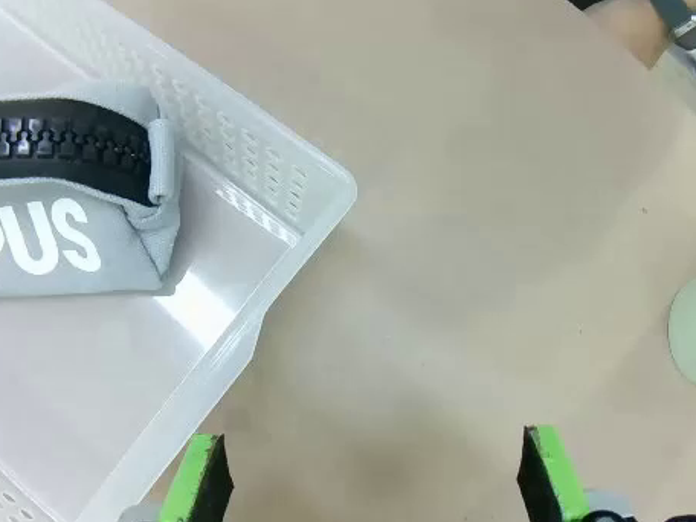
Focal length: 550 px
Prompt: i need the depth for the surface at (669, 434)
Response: 26.5 cm from the camera.

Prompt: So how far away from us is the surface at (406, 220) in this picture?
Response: That's 27.2 cm.

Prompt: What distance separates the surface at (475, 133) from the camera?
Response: It's roughly 28.6 cm from the lens.

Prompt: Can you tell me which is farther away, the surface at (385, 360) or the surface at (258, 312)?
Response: The surface at (385, 360) is further.

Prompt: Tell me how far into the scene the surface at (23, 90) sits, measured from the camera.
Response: The surface at (23, 90) sits about 26.2 cm away.

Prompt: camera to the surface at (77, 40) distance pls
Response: Around 24.1 cm.

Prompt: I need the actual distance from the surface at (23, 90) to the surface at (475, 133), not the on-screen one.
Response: Estimated: 25.4 cm.

